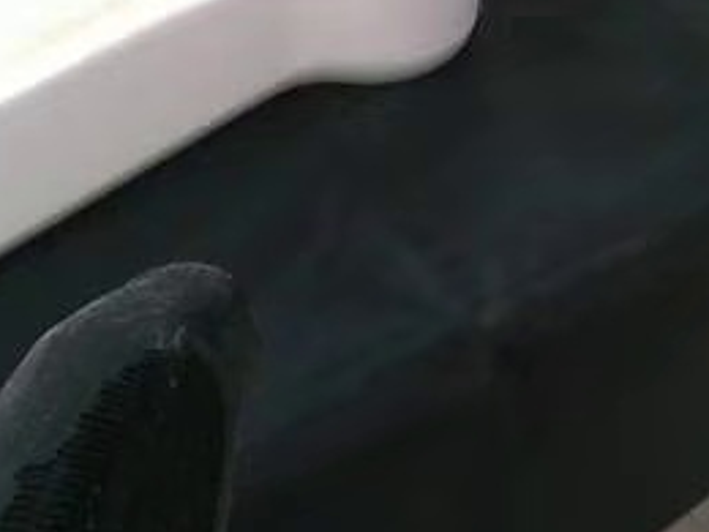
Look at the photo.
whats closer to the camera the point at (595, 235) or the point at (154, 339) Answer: the point at (154, 339)
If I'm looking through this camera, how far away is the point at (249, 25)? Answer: 25.4cm
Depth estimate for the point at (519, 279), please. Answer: 23.4cm
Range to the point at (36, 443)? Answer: 7.2cm
